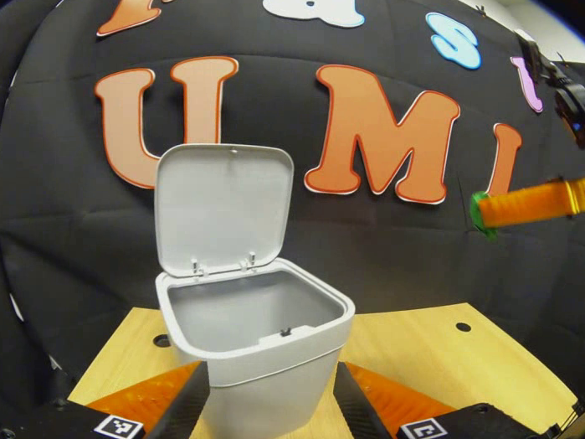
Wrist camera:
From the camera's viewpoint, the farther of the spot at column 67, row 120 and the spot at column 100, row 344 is the spot at column 100, row 344.
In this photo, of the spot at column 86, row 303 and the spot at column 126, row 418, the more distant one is the spot at column 86, row 303.
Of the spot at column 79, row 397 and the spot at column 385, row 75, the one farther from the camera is the spot at column 385, row 75.
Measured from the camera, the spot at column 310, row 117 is 20in away.
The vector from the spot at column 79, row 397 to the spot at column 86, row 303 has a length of 15in.
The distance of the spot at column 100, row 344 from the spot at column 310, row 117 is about 38in.
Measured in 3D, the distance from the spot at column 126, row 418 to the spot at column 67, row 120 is 27in.
